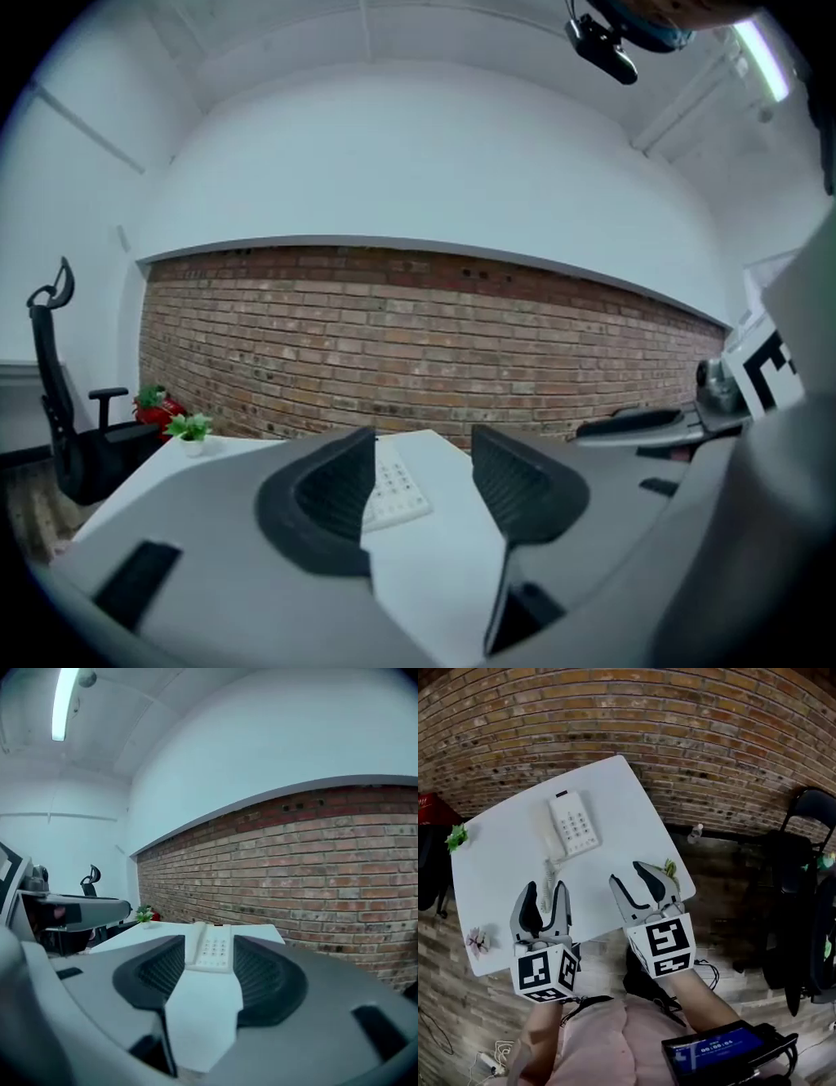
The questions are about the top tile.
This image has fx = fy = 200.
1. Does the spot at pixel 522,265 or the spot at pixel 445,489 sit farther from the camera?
spot at pixel 522,265
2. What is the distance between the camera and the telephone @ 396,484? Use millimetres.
332
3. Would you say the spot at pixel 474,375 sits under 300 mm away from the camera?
No
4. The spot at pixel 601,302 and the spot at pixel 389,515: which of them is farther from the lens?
spot at pixel 601,302
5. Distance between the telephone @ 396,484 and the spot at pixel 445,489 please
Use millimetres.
117
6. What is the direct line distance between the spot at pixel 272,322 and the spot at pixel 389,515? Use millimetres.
862
